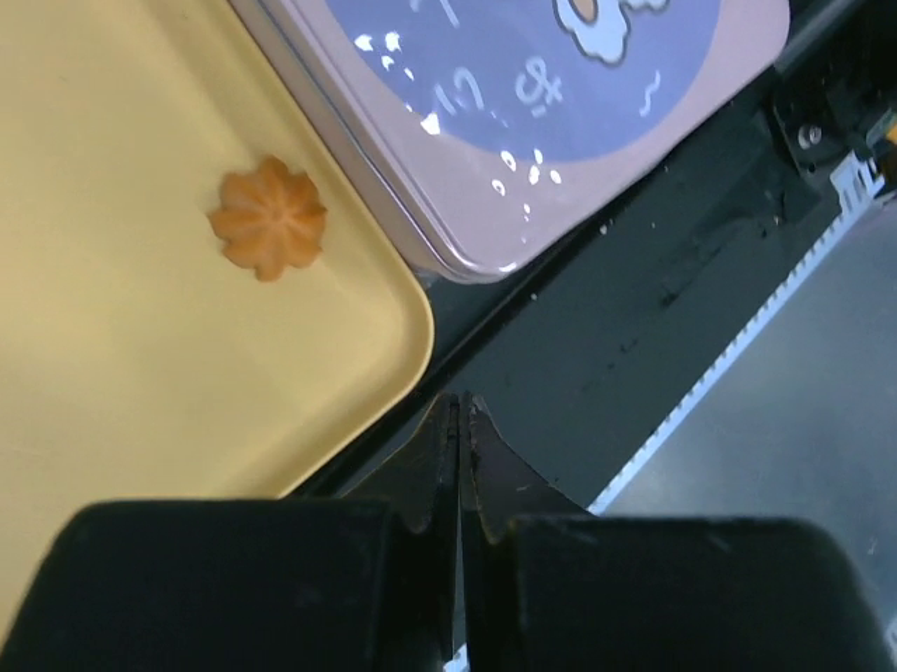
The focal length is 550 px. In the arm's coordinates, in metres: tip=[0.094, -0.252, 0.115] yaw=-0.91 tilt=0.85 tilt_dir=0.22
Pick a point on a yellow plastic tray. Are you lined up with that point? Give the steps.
Yellow plastic tray: at (128, 364)
Where the gripper would land if it went straight down: (364, 356)
Gap right in the image ≈ -0.089 m
Gap up in the image ≈ 0.003 m
Image right, in the arm's axes = (cos(yaw), sin(yaw)) = (cos(-0.91), sin(-0.91)) = (0.614, -0.790)
Image up, in the arm's axes = (-sin(yaw), cos(yaw)) = (0.790, 0.614)
Move = gap right · image right + gap up · image up = -0.089 · (0.614, -0.790) + 0.003 · (0.790, 0.614) = (-0.052, 0.072) m
New position = tip + move = (0.094, -0.252) + (-0.052, 0.072) = (0.042, -0.180) m
Length of the move = √((-0.052)² + 0.072²) = 0.089 m
Lined up (within 0.02 m)? 0.089 ≥ 0.02, so no
